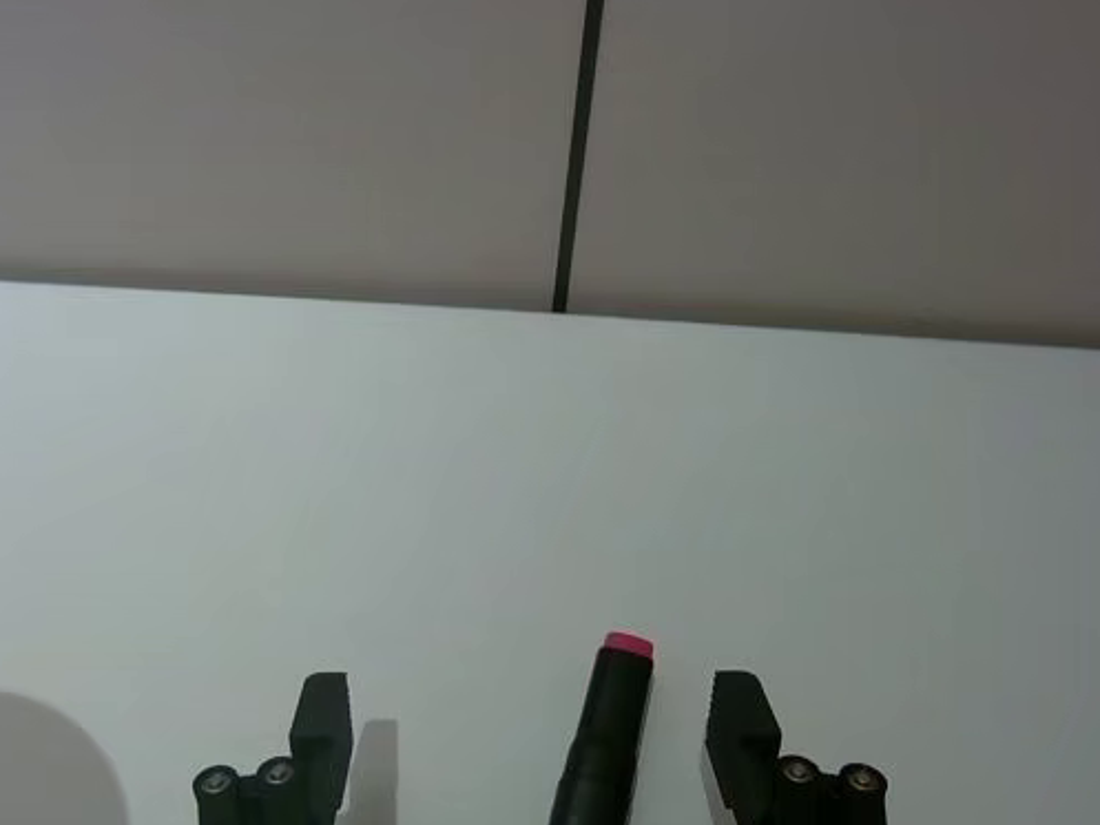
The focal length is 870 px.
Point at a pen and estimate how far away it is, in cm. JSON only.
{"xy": [600, 737], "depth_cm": 19.5}
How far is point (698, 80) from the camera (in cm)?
22.6
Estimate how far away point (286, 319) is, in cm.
29.4
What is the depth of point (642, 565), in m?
0.236
